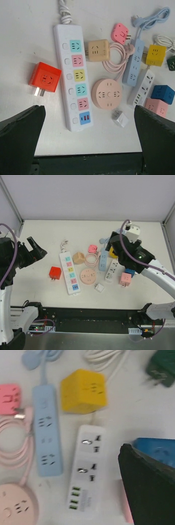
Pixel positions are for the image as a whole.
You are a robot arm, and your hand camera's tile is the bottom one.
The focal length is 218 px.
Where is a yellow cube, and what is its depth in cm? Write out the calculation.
Position in the image: (83, 392)
Edge pixels: (59, 393), (106, 390)
Apparent size = sqrt((106 - 59)**2 + (393 - 390)**2) = 47 px
Physical size ~ 8.3 cm
Depth = focal length * physical size / apparent size = 218 * 8.3 / 47 = 38.5 cm
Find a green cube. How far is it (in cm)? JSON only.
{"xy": [172, 360], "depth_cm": 35.9}
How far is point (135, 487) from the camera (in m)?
0.118
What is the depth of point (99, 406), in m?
0.373
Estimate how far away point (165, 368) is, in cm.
36.1
